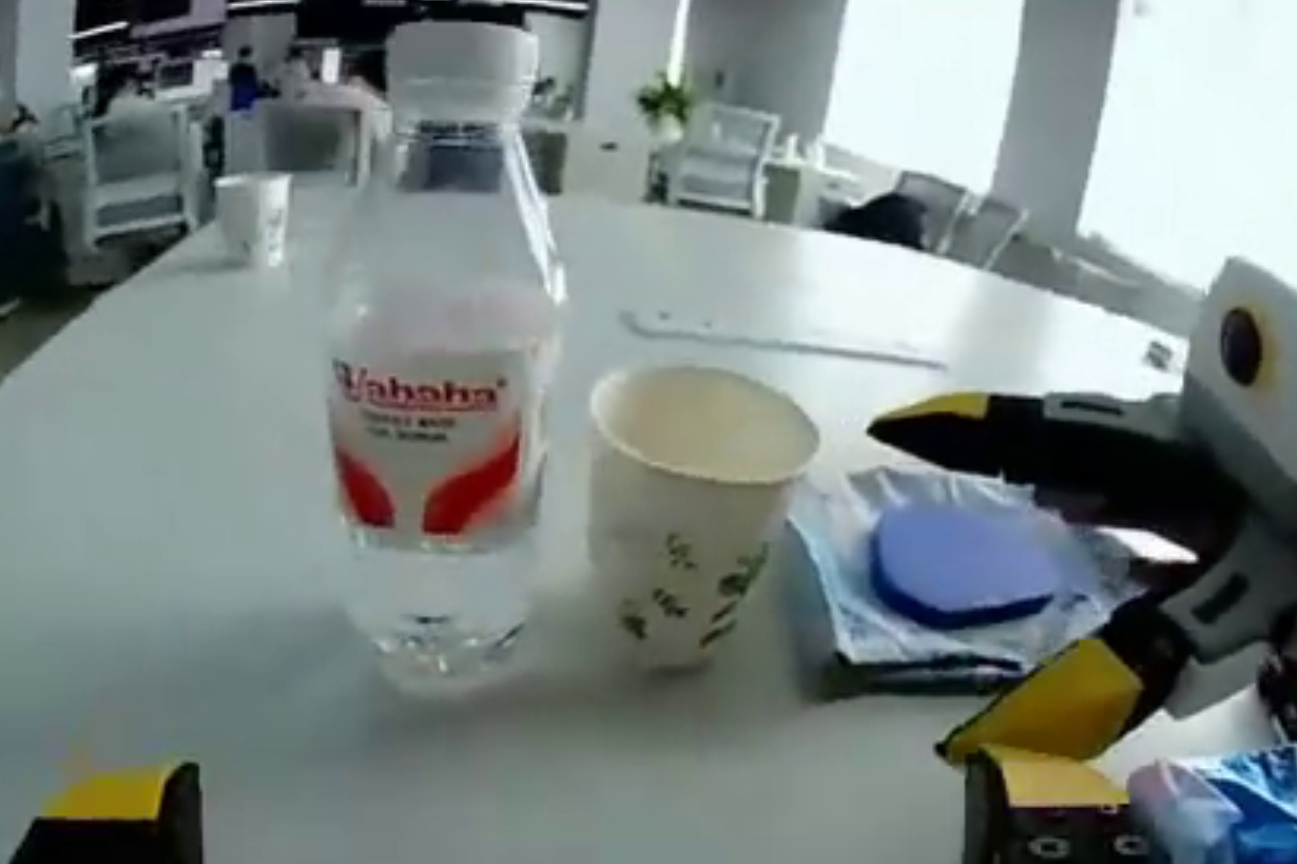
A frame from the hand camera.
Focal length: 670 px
### Moving straight from the camera at a steady speed, which of the flat strip or the paper cup would be reached sooner?
A: the flat strip
B: the paper cup
B

### If both were the same real size, which would look bigger in the photo: the flat strip or the paper cup?
A: the flat strip
B: the paper cup
B

